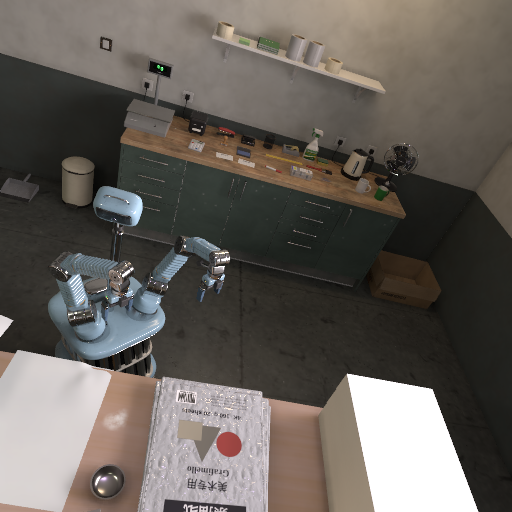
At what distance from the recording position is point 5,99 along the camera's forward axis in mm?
3371

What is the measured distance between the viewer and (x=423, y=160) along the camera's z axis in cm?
368.4

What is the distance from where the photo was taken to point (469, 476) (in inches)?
107.88

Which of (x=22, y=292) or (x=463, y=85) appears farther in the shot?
(x=463, y=85)

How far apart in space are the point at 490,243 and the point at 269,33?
244.6cm

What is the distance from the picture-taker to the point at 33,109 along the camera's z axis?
3.42m

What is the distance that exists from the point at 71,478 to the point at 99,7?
9.795 feet

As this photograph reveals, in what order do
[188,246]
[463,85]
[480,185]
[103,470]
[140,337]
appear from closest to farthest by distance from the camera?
[103,470], [188,246], [140,337], [463,85], [480,185]

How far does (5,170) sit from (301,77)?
8.820 ft

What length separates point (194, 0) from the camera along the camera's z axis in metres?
2.94

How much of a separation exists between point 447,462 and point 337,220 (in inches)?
84.16

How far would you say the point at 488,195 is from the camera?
369.2 cm

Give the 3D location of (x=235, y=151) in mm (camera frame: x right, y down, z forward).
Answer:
(-159, -810, 3264)

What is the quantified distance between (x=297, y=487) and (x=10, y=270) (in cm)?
241.1

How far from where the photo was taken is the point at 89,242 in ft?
11.01

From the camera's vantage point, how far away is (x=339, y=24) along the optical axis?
3024 mm

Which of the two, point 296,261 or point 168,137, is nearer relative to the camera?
point 168,137

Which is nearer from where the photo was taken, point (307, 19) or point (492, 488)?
point (492, 488)

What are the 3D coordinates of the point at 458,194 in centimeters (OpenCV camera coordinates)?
(186.6, -56.7, 388.2)

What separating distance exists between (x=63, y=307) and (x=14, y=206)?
170.0 cm

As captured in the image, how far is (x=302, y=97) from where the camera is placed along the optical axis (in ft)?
11.00

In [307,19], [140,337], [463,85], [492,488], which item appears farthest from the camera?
[463,85]

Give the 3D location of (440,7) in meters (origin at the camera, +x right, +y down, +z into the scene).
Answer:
(1.293, -1.742, 2.952)
